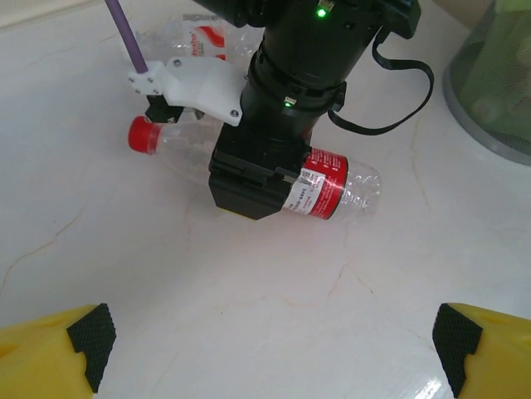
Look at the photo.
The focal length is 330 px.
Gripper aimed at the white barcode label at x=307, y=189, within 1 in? No
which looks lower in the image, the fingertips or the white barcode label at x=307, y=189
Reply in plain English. In the image, the fingertips appear lower than the white barcode label at x=307, y=189.
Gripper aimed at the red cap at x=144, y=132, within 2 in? No
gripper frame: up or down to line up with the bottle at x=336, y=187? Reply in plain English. For pointing at the bottle at x=336, y=187, the required vertical shift in the tool frame is down.
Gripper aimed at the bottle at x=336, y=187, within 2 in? No
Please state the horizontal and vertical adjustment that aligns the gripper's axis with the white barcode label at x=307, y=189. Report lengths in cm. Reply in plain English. The sideways and vertical offset from the gripper's axis to the white barcode label at x=307, y=189 is 3.3 cm to the right and 4.3 cm down.
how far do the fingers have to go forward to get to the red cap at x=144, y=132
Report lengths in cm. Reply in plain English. The forward offset of the red cap at x=144, y=132 from the gripper's fingertips along the approach axis is 21.8 cm.
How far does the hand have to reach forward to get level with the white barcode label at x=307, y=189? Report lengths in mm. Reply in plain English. For the fingertips to be even with the white barcode label at x=307, y=189, the arm must advance 190 mm.
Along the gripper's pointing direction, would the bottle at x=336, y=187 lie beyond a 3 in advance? Yes
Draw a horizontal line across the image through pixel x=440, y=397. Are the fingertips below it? No.
